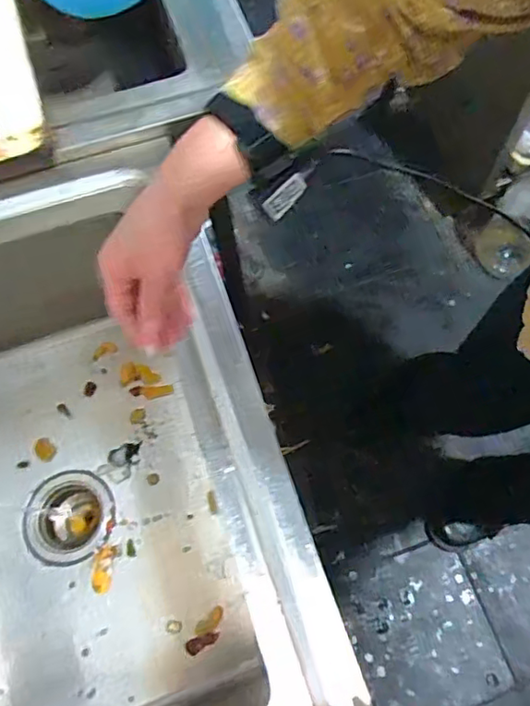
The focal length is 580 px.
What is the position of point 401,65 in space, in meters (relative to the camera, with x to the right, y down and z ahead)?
(0.103, -0.216, 0.408)

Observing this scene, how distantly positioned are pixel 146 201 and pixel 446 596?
43.15 inches

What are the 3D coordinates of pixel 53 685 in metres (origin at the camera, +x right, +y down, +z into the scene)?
(-0.240, 0.381, 0.722)

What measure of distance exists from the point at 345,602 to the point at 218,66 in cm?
102.2

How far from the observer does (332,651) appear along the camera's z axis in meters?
0.500

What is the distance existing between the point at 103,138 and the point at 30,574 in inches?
21.33

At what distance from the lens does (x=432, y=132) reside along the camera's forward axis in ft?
3.776

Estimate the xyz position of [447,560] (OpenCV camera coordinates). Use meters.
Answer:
(0.395, 0.432, 1.230)

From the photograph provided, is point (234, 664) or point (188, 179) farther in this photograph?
point (234, 664)

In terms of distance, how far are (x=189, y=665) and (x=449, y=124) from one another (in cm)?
106.2

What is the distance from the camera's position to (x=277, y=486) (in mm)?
529

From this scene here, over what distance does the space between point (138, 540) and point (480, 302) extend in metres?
1.012

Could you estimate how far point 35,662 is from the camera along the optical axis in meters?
0.735

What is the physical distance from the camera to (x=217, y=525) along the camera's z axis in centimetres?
75.6

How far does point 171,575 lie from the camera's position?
2.457 feet

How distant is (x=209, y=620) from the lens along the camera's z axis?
0.726 m

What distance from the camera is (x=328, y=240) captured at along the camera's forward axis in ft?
4.841

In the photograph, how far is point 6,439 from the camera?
81.2cm

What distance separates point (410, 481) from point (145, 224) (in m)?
0.980
